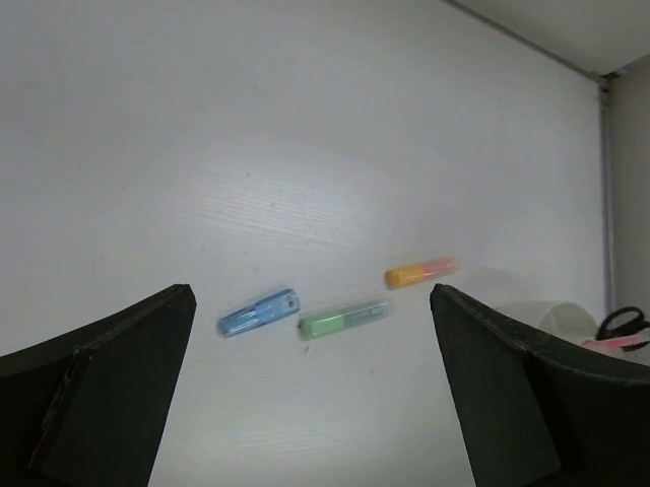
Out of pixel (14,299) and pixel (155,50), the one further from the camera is pixel (155,50).
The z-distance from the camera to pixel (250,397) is 0.402 metres.
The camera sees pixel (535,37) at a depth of 0.667 metres.
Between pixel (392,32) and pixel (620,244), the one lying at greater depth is pixel (620,244).
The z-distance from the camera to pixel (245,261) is 0.415 metres.
